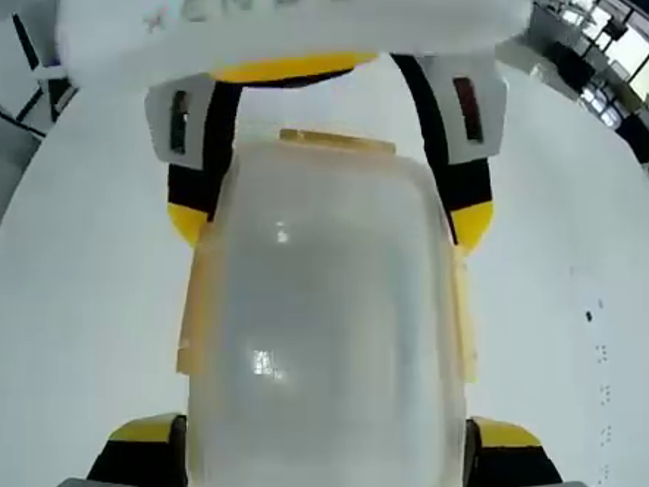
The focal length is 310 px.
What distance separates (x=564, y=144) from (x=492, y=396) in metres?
0.428

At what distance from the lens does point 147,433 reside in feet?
0.234

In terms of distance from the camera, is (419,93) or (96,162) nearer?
(419,93)

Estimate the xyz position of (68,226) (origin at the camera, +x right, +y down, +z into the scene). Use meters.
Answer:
(-0.207, -0.022, 0.190)

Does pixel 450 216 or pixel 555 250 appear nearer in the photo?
pixel 450 216

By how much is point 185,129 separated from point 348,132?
0.633 ft

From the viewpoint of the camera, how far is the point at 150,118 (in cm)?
9.6

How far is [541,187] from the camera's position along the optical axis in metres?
0.294

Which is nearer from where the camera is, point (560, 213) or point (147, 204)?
point (147, 204)

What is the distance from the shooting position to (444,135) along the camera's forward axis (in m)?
0.093

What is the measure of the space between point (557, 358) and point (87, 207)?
1.352 ft

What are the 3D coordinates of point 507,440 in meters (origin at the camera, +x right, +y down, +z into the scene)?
(0.059, 0.059, 0.070)

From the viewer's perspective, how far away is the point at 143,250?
190 millimetres

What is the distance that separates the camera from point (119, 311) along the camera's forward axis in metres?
0.168

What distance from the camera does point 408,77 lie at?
87 mm

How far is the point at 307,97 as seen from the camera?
28.9 centimetres

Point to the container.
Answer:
(322, 346)

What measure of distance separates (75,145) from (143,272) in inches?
7.33
